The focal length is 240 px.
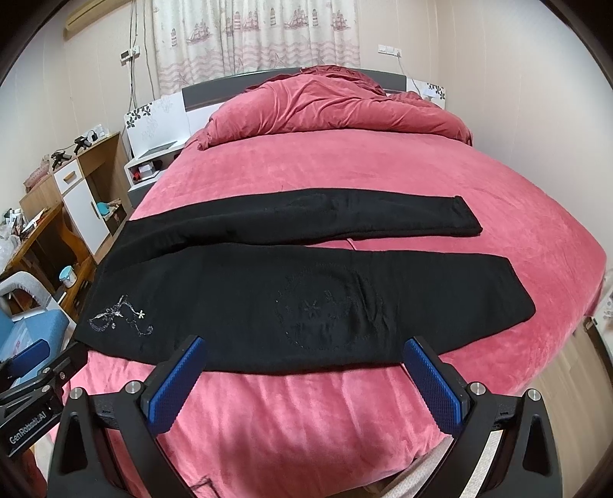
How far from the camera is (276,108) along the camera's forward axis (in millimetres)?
960

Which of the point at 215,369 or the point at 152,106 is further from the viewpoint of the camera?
the point at 152,106

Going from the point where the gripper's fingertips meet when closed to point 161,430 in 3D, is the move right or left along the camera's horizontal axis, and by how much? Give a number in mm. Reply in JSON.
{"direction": "left", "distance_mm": 50}

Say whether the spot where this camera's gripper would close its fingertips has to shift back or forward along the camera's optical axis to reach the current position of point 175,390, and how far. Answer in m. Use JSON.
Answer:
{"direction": "back", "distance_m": 0.058}

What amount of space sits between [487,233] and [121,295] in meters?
0.723

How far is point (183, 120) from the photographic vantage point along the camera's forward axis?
4.650ft

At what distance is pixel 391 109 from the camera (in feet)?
3.304

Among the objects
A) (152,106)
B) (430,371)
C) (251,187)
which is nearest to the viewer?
(430,371)

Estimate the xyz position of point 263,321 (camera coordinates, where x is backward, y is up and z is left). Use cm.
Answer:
(-29.0, -7.0, 5.1)

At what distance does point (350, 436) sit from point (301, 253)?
0.855 ft

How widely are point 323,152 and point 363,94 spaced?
89.9cm

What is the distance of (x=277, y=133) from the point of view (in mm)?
1019

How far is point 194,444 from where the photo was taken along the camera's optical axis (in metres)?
0.183

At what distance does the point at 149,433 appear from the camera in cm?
4.3

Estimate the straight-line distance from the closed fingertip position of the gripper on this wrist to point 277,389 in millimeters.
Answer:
150

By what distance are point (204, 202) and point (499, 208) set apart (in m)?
0.764

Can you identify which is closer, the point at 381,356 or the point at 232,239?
the point at 381,356

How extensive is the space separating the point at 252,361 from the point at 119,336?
21.0cm

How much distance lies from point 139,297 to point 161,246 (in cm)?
11.2

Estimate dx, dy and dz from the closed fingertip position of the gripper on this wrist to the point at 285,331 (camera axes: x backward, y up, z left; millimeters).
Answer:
(-151, -42, 25)

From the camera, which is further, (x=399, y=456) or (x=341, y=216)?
(x=341, y=216)

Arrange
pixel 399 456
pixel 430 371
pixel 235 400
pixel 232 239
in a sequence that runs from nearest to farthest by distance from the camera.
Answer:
pixel 430 371 → pixel 399 456 → pixel 235 400 → pixel 232 239

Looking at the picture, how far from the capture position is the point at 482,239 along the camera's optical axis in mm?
379

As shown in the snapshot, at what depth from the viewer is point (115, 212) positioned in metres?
1.476

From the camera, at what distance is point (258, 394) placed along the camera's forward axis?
0.233 meters

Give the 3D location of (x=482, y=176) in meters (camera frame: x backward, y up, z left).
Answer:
(-0.623, 0.323, -0.640)

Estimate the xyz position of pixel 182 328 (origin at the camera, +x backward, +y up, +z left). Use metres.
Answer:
(-0.285, -0.084, 0.166)
